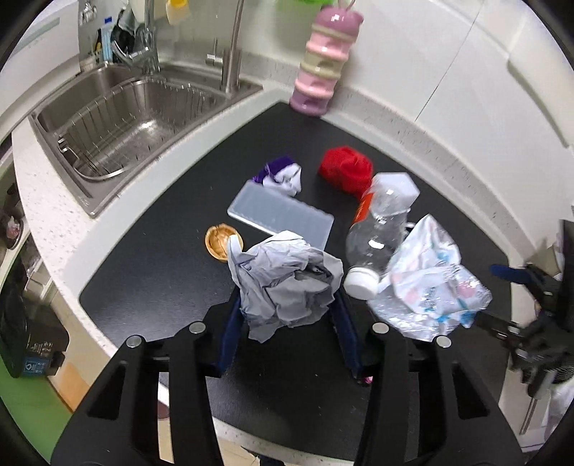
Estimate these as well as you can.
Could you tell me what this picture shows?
A gripper holds a crumpled silvery wad above a black mat on a kitchen counter, with a bottle, wrappers and other small items nearby and a metal sink behind.
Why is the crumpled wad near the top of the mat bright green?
It's red, not green.
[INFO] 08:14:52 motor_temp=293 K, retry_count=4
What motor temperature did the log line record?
The log line recorded a motor temperature of 293 K.
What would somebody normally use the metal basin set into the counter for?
It is a sink, normally used for washing dishes and rinsing things.
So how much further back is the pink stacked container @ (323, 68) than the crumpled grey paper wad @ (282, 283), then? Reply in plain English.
The pink stacked container @ (323, 68) sits 18.1 centimeters further back.
